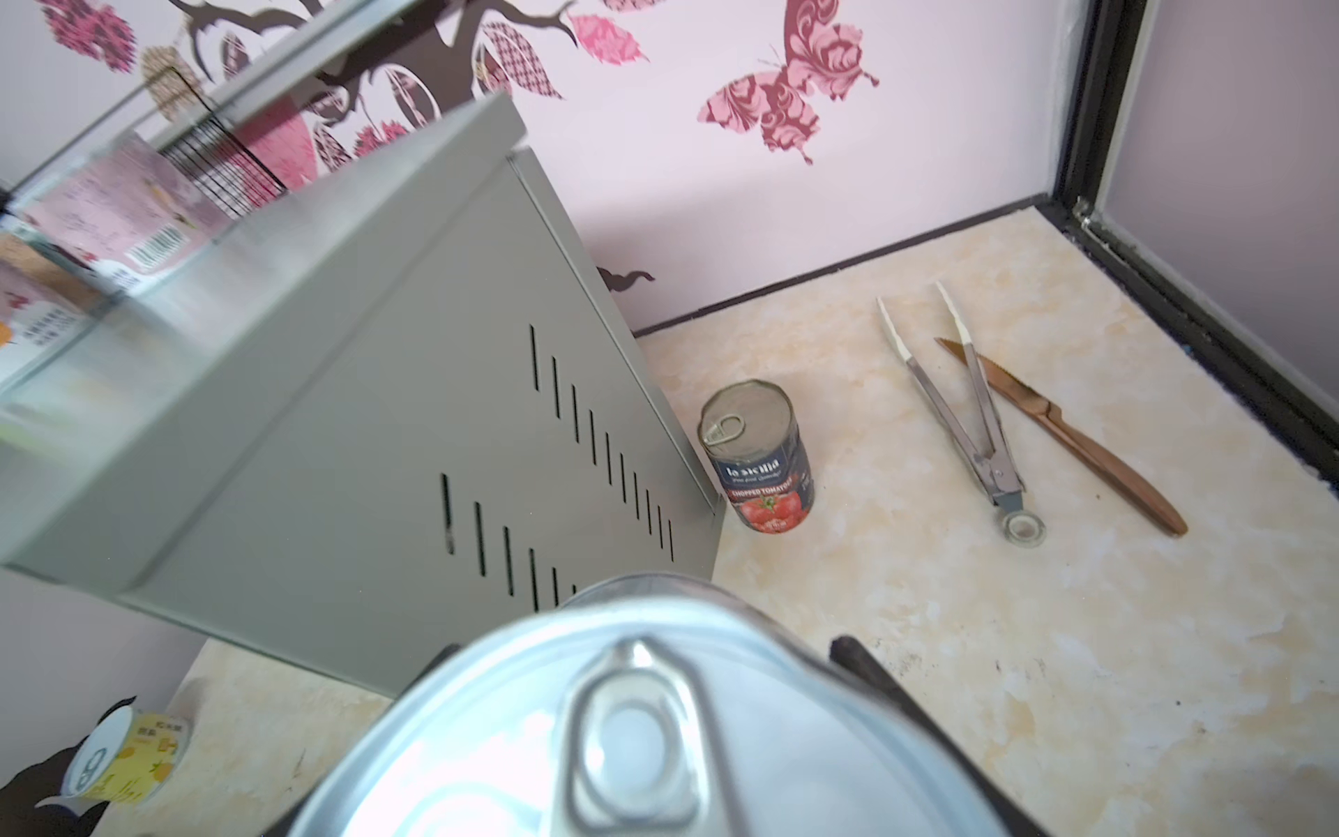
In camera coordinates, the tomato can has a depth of 13.2 inches.
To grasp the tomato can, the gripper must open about 2.7 inches.
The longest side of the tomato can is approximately 4.9 inches.
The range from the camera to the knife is 13.9 inches.
